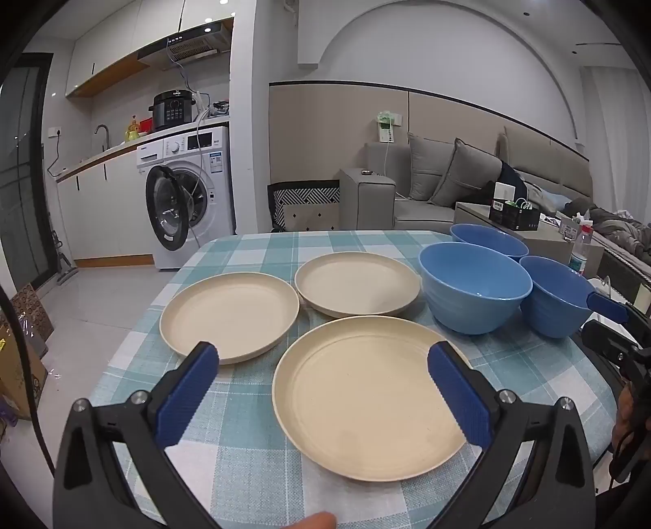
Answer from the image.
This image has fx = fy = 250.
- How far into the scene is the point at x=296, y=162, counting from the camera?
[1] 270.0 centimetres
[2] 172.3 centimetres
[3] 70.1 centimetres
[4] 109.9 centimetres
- 2
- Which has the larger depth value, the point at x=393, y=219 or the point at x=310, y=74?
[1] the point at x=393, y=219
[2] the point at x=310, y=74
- 2
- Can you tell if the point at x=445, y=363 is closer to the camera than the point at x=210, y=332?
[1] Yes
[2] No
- 1
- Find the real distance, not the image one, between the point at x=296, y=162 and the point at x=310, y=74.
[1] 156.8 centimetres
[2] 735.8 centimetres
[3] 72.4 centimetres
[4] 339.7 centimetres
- 3
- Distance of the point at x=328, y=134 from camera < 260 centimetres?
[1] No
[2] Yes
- 2
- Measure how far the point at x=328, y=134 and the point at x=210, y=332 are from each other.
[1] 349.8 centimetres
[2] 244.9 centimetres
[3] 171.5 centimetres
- 3
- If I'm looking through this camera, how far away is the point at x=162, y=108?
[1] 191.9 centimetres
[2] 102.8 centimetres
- 2
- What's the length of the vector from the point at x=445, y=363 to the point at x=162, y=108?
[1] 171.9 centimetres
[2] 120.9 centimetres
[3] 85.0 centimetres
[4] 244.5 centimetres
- 1
